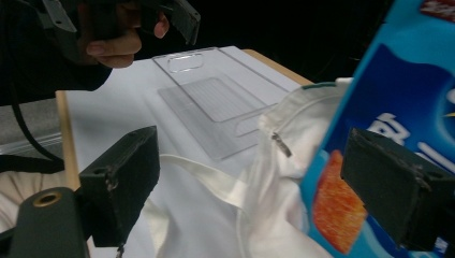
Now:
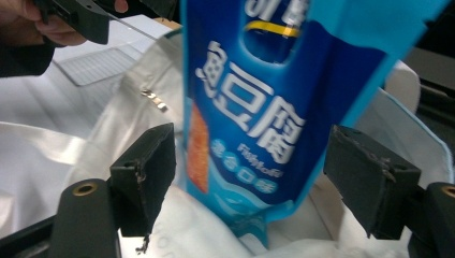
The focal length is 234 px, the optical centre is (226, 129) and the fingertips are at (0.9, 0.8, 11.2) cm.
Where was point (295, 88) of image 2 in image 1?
out of view
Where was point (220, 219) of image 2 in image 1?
out of view
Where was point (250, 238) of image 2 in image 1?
out of view
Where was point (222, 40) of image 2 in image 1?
[403, 116]
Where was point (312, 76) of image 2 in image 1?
out of view
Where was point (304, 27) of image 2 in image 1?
out of view
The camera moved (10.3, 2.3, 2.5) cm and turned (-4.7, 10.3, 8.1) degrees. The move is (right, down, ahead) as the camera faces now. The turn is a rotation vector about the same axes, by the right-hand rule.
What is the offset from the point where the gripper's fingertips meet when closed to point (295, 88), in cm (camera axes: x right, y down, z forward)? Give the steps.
In image 1: out of view, so can't triangulate
Estimated depth ~ 13.8 cm
Right of the camera = (x - centre x) * depth / focal length = (295 - 226) * 13.8 / 234 = 4.1 cm
Down from the camera = (y - centre y) * depth / focal length = (88 - 129) * 13.8 / 234 = -2.4 cm
Offset = (right, down, depth) - fingertips = (4.1, -2.4, 13.8) - (0.9, 0.8, 11.2) = (3.2, -3.2, 2.6) cm
If I closed now, would that point be between the fingertips? no
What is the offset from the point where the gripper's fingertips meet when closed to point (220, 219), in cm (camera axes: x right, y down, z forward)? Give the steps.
In image 1: out of view, so can't triangulate
Estimated depth ~ 20.3 cm
Right of the camera = (x - centre x) * depth / focal length = (220 - 226) * 20.3 / 234 = -0.5 cm
Down from the camera = (y - centre y) * depth / focal length = (219 - 129) * 20.3 / 234 = 7.8 cm
Offset = (right, down, depth) - fingertips = (-0.5, 7.8, 20.3) - (0.9, 0.8, 11.2) = (-1.4, 7.0, 9.1) cm
If I closed now, would that point be between the fingertips? no
